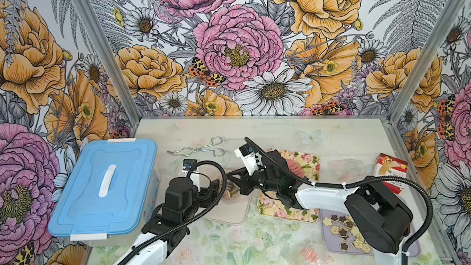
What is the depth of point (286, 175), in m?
0.748
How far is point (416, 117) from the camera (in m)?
1.120
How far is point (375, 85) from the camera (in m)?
1.155
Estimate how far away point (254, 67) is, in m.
1.085
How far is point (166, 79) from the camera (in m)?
1.123
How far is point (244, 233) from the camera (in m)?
0.896
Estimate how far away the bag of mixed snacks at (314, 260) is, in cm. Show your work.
Real span ≈ 15.7 cm
Endpoints: (290, 260), (339, 260)
Apparent span = 339 - 290 = 49 px
Focal length ≈ 270 px
Depth = focal length * real span / apparent span = 270 * 15.7 / 49 = 86.5 cm
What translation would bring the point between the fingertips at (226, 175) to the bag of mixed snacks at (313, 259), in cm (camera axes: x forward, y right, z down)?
-7.8, 26.5, 24.0
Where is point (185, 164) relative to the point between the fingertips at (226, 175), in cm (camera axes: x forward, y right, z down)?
-15.9, -9.3, -4.9
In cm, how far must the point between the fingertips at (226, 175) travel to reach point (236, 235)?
20.2
